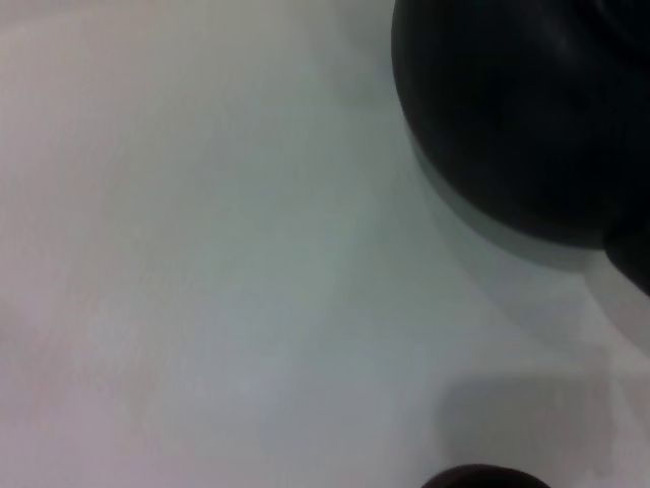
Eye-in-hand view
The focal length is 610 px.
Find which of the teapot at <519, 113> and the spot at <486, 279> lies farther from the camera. spot at <486, 279>
